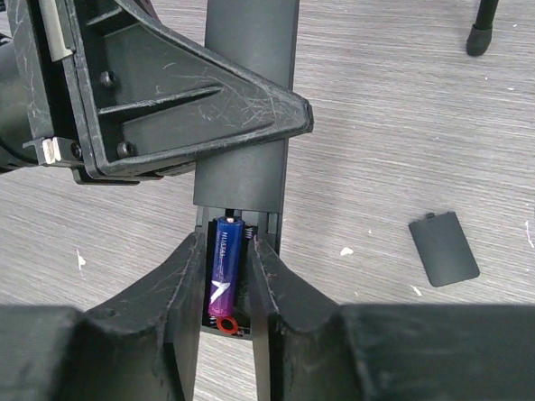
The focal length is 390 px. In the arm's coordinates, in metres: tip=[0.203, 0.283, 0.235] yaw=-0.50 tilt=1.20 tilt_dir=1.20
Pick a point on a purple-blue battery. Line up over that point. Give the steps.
Purple-blue battery: pixel (229, 232)
Going straight down, the gripper lands at: (226, 246)
Offset right in the picture ≈ 0.001 m
Offset up in the picture ≈ 0.006 m
Picture right, in the arm's axes = (cos(yaw), sin(yaw)) = (cos(-0.50), sin(-0.50)) = (0.878, -0.479)
Picture up, in the arm's axes = (-sin(yaw), cos(yaw)) = (0.479, 0.878)
Move = offset right × picture right + offset up × picture up = 0.001 × (0.878, -0.479) + 0.006 × (0.479, 0.878) = (0.004, 0.005) m
Goal = tip + move = (0.203, 0.283) + (0.004, 0.005) = (0.207, 0.288) m
Length of the move = √(0.004² + 0.005²) = 0.006 m
Lined up to begin with (within 0.02 m)? 0.006 < 0.02, so yes
